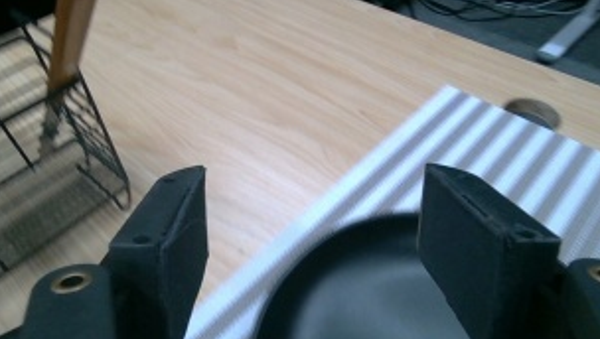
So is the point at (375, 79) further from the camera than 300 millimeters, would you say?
Yes.
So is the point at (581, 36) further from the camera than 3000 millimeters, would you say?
No.
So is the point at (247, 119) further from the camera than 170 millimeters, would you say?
Yes.
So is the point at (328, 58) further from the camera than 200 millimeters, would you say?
Yes.
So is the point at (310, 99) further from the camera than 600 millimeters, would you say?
No.
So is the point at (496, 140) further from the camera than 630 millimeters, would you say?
No.
